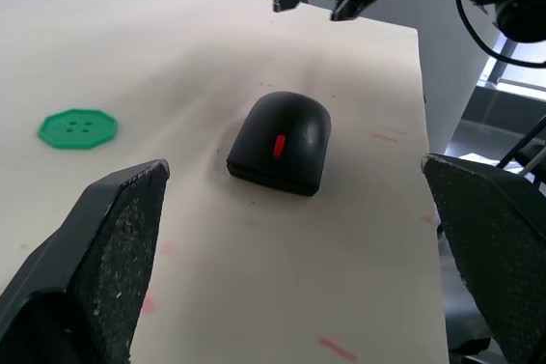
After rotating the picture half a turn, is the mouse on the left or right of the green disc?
Left

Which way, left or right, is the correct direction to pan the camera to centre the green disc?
Left

